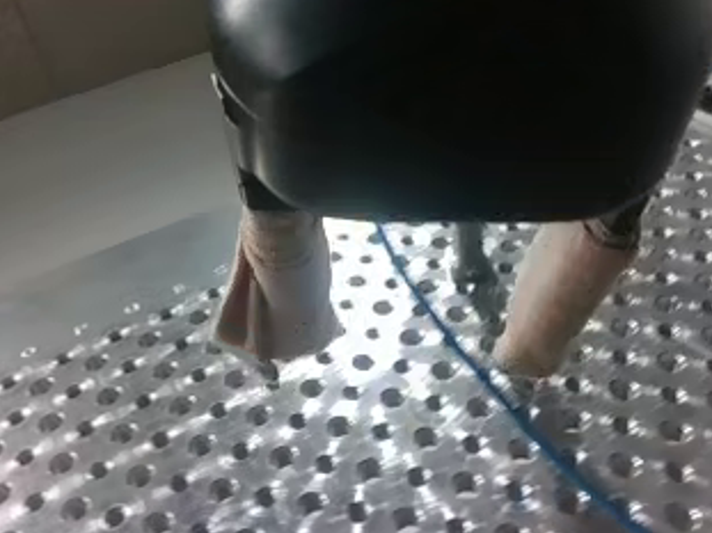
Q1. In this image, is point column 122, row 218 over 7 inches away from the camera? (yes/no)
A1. Yes.

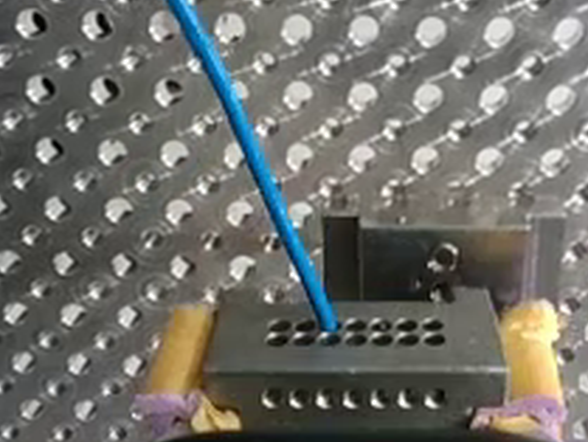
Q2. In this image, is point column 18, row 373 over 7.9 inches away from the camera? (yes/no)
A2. Yes.

